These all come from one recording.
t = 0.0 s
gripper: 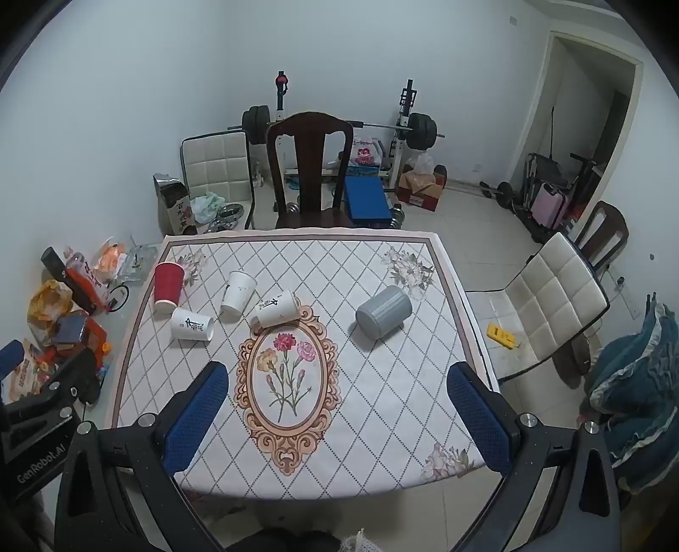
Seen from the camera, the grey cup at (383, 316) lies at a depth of 51.9 cm.
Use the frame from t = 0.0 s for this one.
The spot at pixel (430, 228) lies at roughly 200.7 cm from the camera.
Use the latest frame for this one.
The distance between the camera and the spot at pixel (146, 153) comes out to 80.8 cm.
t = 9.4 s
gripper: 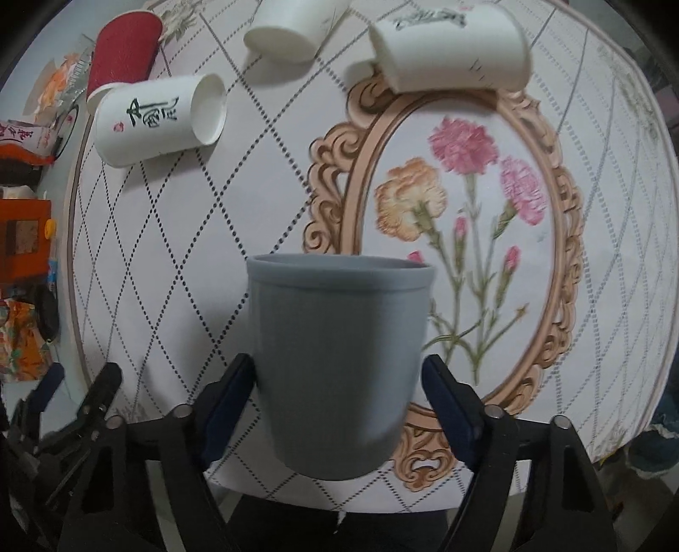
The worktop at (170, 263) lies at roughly 17.1 cm from the camera.
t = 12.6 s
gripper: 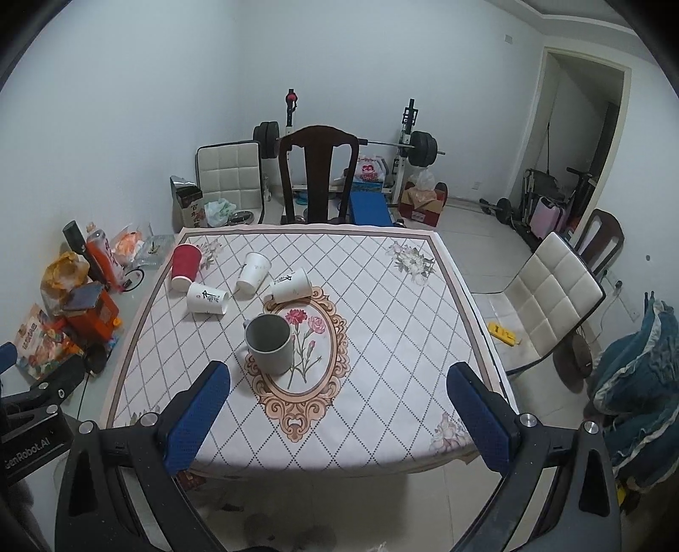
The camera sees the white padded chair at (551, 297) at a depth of 82.0 cm.
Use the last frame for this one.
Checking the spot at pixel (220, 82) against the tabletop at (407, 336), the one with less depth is the tabletop at (407, 336).
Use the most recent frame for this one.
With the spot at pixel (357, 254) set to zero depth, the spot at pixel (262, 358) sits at -32.5 cm.
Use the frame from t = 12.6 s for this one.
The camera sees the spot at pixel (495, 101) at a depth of 173.4 cm.
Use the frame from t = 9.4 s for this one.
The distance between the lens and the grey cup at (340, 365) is 8.3 cm.
